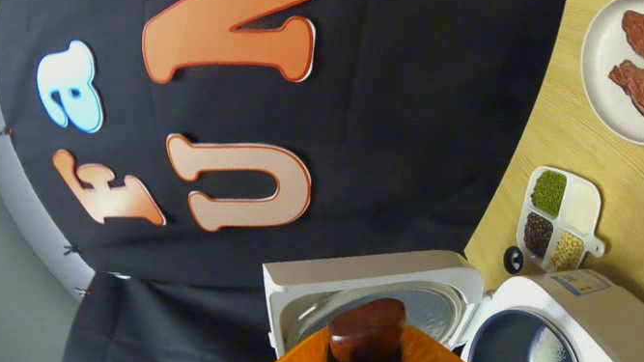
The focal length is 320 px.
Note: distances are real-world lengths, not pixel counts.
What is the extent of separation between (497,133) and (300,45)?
418 millimetres

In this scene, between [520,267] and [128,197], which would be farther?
[128,197]

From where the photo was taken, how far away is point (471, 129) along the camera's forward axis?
21.21 inches

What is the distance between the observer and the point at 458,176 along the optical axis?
614mm

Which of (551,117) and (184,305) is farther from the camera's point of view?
(184,305)

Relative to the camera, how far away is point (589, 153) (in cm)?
30.1

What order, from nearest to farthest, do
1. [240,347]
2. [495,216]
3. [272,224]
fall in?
[495,216] → [272,224] → [240,347]

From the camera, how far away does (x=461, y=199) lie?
2.156ft

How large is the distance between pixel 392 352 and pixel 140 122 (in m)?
0.612

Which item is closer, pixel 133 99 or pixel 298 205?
pixel 133 99

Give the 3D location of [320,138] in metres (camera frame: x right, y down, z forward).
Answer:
(-0.004, -0.087, 0.556)

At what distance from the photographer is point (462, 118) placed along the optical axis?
521 millimetres

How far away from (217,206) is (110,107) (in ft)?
1.114

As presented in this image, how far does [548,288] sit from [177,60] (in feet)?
2.010

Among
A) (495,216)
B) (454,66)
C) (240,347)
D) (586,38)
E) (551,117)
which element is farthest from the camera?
(240,347)

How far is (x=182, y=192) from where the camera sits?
0.630 metres

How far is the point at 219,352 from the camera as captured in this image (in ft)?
2.542

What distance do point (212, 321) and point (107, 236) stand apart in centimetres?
45.7

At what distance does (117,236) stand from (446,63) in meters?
0.915

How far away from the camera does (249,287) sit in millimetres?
811

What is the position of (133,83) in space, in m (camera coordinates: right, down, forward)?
(-0.358, -0.204, 0.474)

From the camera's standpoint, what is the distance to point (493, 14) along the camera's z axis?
37.8 centimetres

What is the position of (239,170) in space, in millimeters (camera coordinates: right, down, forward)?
(-163, -24, 596)
